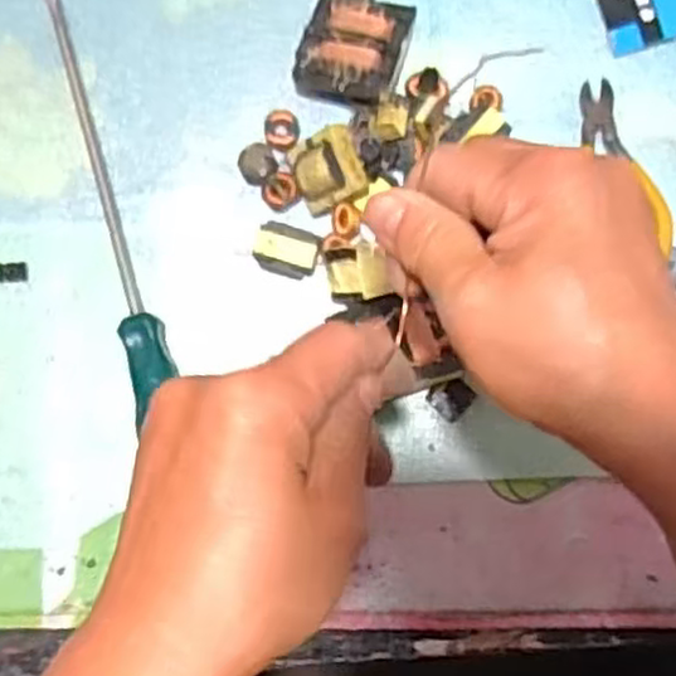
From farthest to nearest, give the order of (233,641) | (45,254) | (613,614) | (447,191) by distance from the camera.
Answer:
(45,254)
(613,614)
(447,191)
(233,641)

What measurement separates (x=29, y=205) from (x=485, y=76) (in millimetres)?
246

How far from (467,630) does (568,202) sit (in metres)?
0.268

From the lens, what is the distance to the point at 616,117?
46.3 centimetres

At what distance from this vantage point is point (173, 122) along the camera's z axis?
48.7 centimetres

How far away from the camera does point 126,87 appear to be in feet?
1.605

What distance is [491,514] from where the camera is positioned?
17.66 inches

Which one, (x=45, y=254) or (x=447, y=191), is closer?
(x=447, y=191)

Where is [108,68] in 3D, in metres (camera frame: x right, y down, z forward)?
(-0.119, -0.141, 0.490)

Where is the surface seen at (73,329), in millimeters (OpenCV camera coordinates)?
(-137, -4, 482)

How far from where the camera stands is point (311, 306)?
46.4 centimetres

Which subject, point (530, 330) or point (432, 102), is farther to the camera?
point (432, 102)

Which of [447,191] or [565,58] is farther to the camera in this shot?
[565,58]

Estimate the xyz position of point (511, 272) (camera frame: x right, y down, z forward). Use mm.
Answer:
(48, -18, 247)

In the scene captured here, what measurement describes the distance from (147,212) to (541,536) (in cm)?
26.5

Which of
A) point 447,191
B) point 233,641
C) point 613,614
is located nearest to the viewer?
point 233,641

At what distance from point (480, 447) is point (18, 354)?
24.4cm

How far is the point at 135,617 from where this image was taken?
0.244 meters

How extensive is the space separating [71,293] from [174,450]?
0.825ft

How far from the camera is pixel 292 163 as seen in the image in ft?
1.527

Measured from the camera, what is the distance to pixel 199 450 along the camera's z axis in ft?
0.824

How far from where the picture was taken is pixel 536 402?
0.819ft

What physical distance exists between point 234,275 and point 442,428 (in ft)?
0.440
